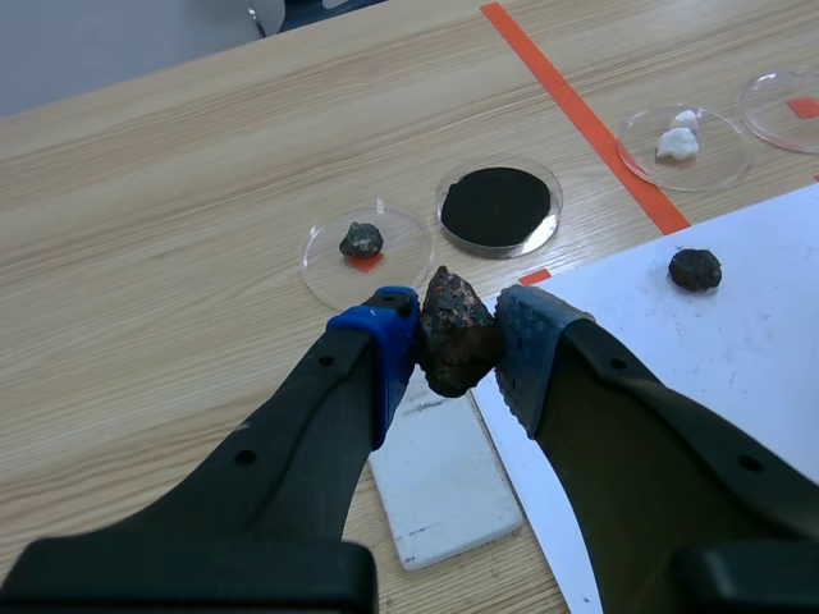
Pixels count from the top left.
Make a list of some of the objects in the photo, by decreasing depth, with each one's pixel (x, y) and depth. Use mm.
1. clear petri dish: [781, 109], 377 mm
2. white rock: [687, 119], 366 mm
3. clear petri dish: [724, 155], 360 mm
4. black powder: [499, 206], 356 mm
5. white rock: [677, 143], 355 mm
6. clear petri dish: [529, 228], 343 mm
7. clear petri dish: [341, 283], 340 mm
8. white paper sheet: [747, 349], 282 mm

